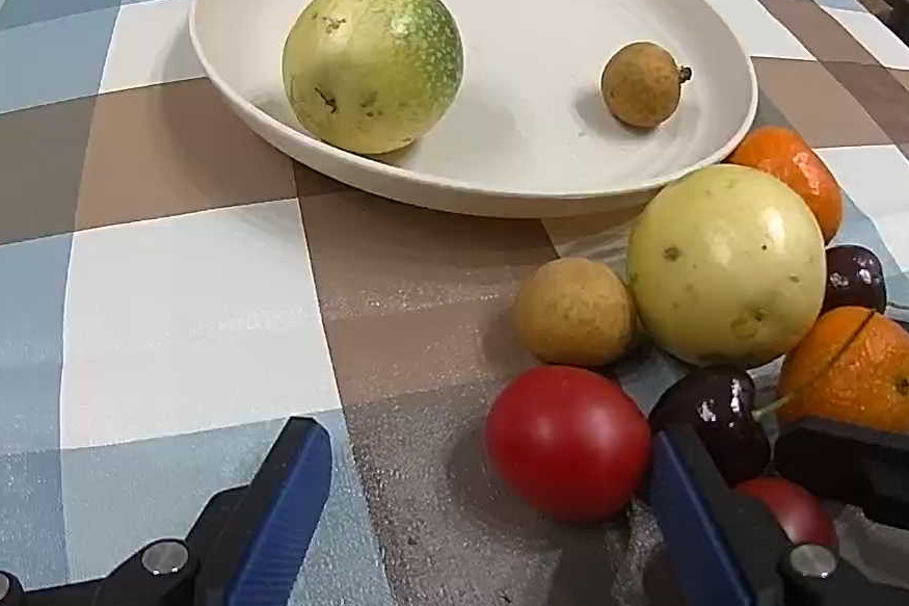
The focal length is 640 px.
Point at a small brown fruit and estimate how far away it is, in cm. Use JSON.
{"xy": [645, 81], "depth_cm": 19.9}
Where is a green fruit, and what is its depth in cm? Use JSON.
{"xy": [374, 57], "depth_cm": 15.1}
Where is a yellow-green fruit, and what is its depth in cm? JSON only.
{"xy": [725, 264], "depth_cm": 12.9}
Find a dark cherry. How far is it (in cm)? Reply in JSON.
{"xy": [714, 400], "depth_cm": 12.7}
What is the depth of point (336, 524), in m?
0.12
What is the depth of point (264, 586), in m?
0.08
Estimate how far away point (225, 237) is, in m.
0.16
